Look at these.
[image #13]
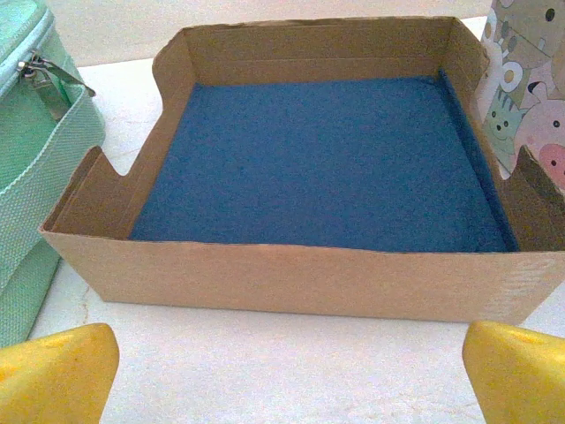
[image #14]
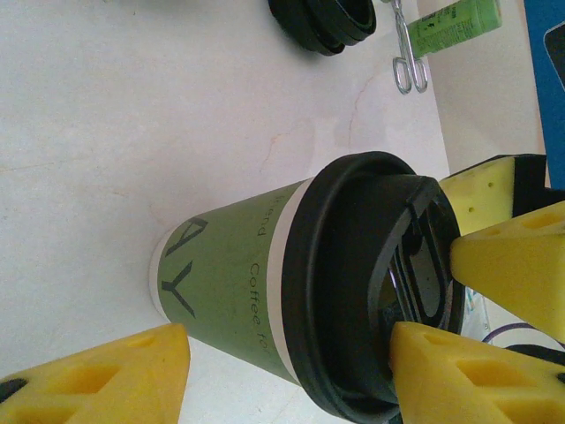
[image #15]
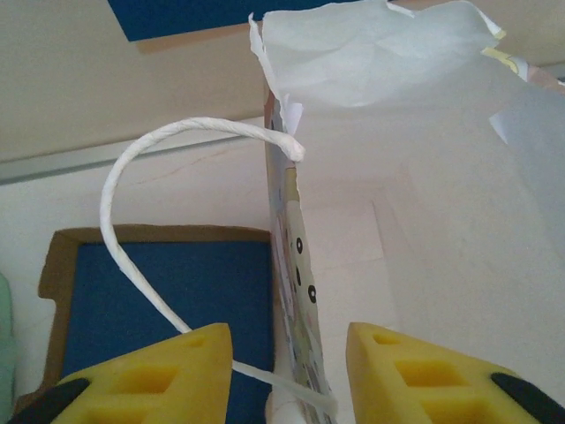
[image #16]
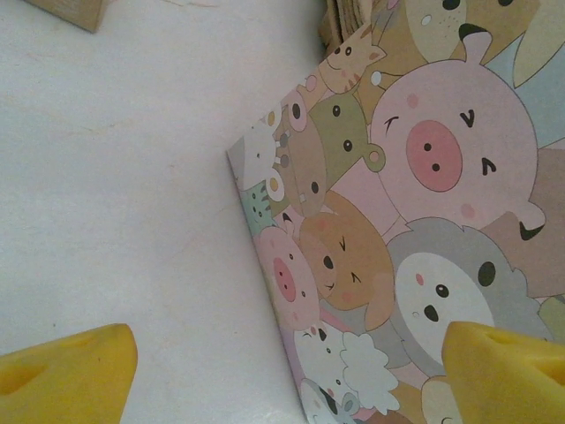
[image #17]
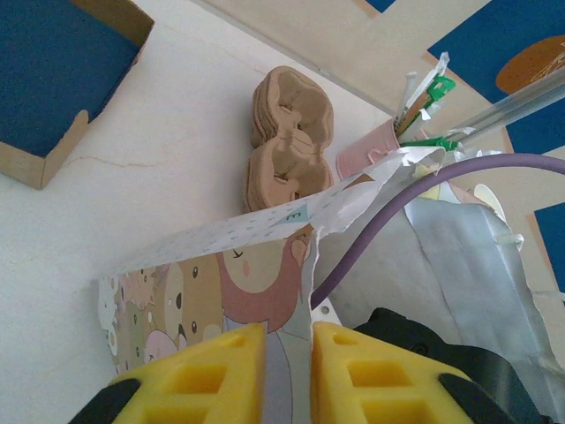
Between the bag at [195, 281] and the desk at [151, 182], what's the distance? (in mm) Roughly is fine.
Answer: 265
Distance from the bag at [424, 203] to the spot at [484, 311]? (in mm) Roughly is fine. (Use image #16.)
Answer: 45
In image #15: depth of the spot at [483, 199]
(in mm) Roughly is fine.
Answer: 408
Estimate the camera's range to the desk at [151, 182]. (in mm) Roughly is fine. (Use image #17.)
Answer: 367
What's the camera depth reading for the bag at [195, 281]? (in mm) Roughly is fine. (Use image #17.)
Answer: 131
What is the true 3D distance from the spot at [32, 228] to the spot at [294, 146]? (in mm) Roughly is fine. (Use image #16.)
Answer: 144
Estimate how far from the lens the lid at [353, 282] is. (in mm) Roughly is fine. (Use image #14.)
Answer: 88
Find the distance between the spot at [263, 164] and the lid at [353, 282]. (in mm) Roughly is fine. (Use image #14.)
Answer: 164
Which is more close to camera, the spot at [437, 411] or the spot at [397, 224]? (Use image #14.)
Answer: spot at [437, 411]
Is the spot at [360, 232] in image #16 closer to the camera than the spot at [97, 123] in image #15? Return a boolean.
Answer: True
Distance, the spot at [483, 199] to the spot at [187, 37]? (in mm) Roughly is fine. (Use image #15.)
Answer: 366
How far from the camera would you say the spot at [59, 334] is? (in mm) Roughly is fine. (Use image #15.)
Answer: 335
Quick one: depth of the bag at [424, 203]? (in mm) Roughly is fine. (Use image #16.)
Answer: 135
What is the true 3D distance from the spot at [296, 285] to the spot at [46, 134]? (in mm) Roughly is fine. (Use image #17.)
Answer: 328
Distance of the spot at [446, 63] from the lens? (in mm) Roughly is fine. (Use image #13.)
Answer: 267
